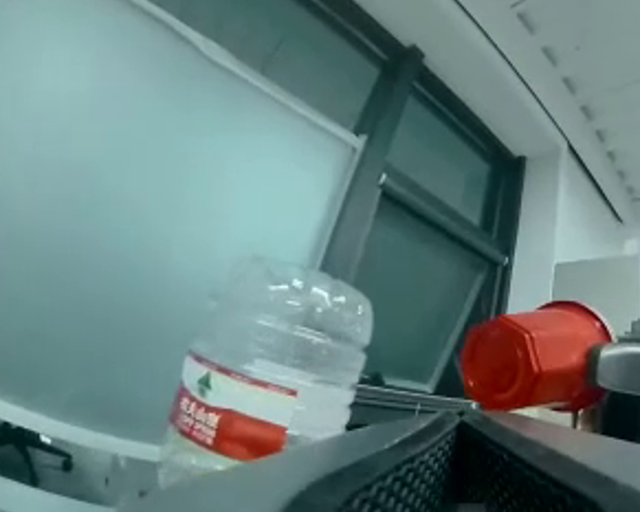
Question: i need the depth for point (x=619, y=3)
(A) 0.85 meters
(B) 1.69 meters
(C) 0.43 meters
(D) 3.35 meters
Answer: (A) 0.85 meters

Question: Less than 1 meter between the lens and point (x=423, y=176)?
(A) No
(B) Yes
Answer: (A) No

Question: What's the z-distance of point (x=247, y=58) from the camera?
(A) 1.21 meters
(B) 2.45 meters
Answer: (A) 1.21 meters

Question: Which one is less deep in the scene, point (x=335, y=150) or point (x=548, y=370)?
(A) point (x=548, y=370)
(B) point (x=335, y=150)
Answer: (A) point (x=548, y=370)

